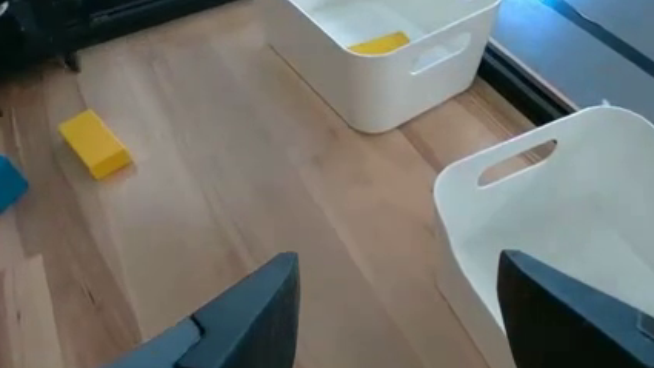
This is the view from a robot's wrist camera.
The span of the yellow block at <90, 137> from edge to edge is 2.8 cm.
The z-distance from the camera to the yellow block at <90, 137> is 38.0 cm.
